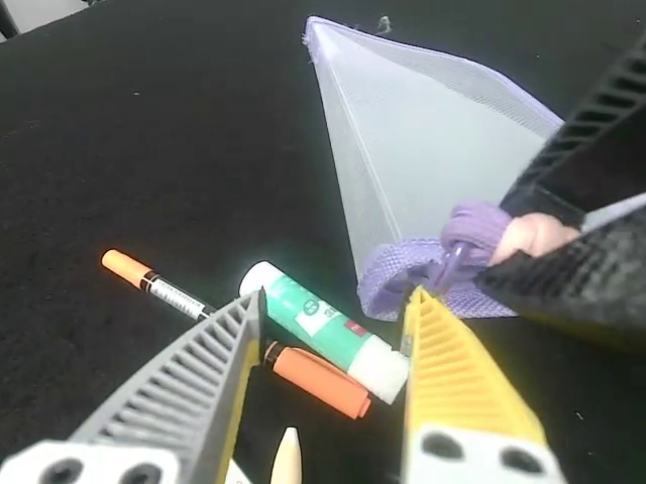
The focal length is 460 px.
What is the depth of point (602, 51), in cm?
35.4
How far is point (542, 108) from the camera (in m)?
0.29
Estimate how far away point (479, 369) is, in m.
0.10
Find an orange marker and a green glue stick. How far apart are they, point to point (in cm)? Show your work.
Orange marker: pixel (297, 365), depth ≈ 19.9 cm
Green glue stick: pixel (380, 368), depth ≈ 19.0 cm
Gap across the image ≈ 3.5 cm
Depth gap = 19.9 - 19.0 = 0.9 cm
Distance = √(gap across the image² + depth gap²) = √(3.5² + 0.9²) = 3.6 cm
